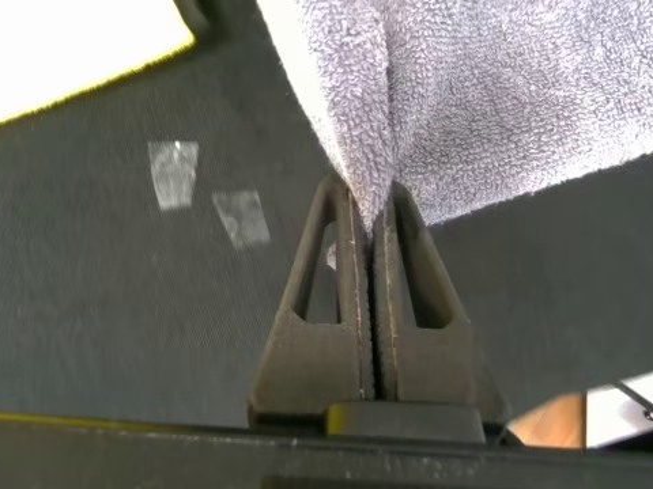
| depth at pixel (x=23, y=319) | 185 millimeters |
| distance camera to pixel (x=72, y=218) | 181 millimeters |
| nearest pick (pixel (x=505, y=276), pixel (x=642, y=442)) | pixel (x=505, y=276) |
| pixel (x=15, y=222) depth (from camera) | 176 millimeters |
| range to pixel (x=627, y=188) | 237 millimeters |
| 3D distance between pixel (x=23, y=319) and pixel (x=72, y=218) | 51 millimeters |
